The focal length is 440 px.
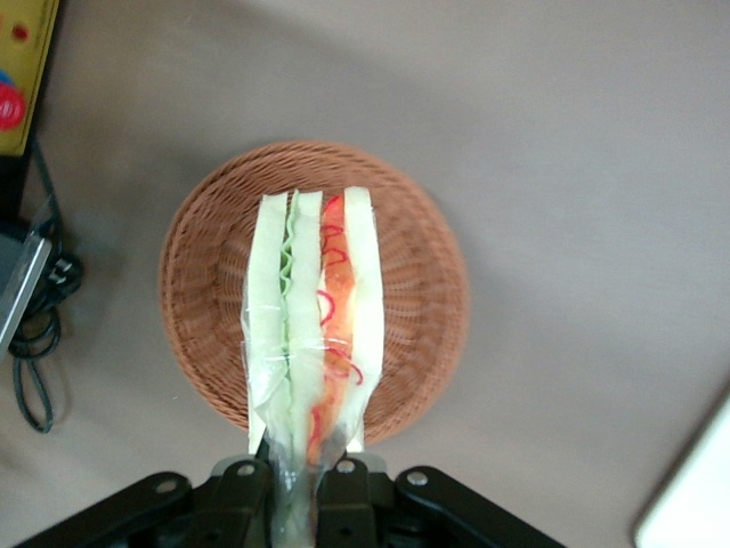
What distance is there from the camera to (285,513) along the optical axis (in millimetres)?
125

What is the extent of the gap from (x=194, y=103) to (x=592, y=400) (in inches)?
19.60

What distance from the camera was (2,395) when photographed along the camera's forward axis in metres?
0.537

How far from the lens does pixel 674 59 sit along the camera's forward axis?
37.8cm

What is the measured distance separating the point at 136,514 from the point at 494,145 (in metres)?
0.397

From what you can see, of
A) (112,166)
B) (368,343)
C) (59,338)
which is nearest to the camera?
(368,343)

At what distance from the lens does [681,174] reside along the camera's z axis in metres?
0.395

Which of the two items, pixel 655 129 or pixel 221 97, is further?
pixel 221 97

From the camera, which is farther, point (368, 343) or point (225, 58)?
point (225, 58)

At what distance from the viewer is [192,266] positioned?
1.430ft

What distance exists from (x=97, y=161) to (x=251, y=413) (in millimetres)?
433

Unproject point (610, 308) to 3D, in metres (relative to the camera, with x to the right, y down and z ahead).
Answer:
(0.234, 0.028, 0.425)

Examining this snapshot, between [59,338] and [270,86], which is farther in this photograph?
[59,338]

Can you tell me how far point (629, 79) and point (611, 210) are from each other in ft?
0.373

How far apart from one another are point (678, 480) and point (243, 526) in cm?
51.7

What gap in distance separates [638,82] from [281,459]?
1.409 feet

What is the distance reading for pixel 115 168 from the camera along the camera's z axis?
461mm

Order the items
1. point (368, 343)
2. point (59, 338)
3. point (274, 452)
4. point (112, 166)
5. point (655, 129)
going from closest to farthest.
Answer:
point (274, 452) → point (368, 343) → point (655, 129) → point (112, 166) → point (59, 338)

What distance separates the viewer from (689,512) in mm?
450

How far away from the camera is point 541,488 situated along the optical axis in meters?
0.471

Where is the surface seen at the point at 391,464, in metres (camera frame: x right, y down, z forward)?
(0.026, 0.203, 0.488)

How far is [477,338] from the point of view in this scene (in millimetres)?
447

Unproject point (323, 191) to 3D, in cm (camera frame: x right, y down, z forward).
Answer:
(-4.4, -8.6, 42.9)
